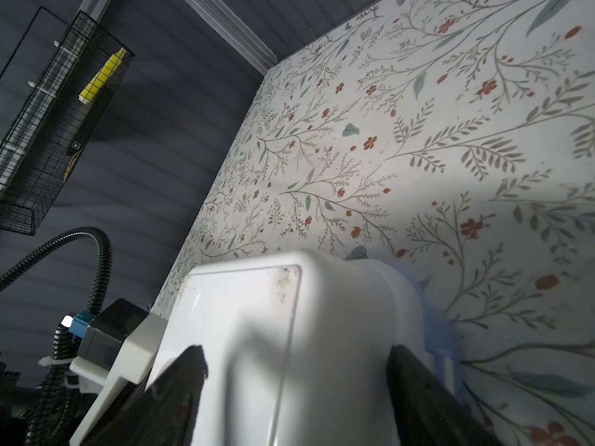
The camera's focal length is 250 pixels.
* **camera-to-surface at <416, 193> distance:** 212 millimeters
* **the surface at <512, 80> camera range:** 186 millimeters
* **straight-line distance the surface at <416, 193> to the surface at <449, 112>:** 75 millimeters
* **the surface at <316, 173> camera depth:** 334 millimeters
